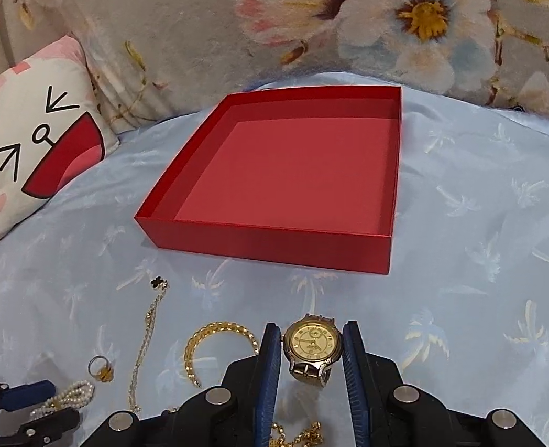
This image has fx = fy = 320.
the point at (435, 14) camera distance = 31.2 cm.
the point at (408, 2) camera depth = 31.5 cm.
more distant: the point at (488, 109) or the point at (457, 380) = The point at (488, 109).
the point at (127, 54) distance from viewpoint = 50.4 cm.
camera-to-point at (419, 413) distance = 6.3 cm.
